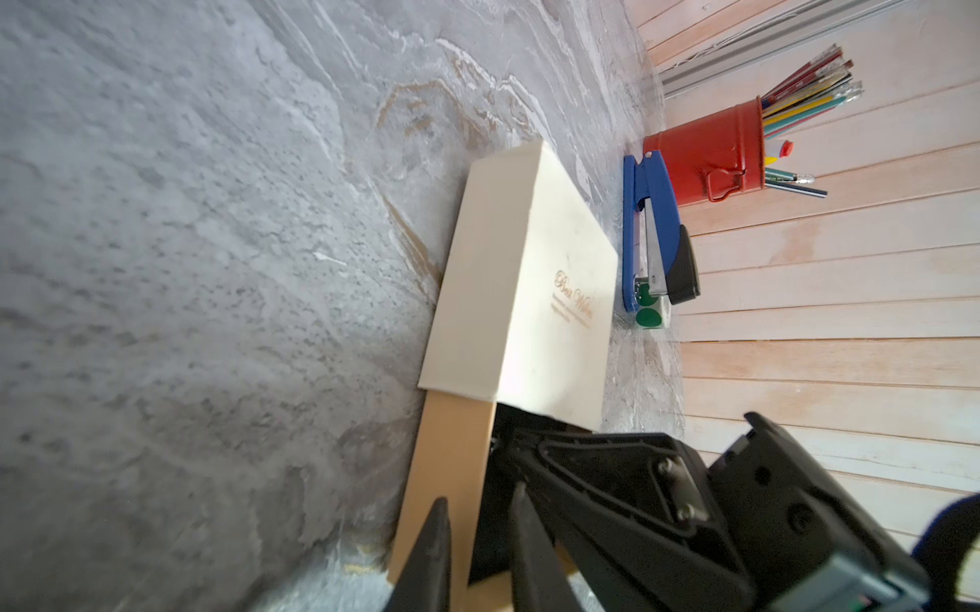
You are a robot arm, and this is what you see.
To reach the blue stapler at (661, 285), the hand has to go right.
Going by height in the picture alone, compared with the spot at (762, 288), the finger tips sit lower.
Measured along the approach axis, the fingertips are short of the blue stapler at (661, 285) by 236 mm.
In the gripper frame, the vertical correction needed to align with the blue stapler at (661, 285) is 36 mm down.
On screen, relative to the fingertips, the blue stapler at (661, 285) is higher.
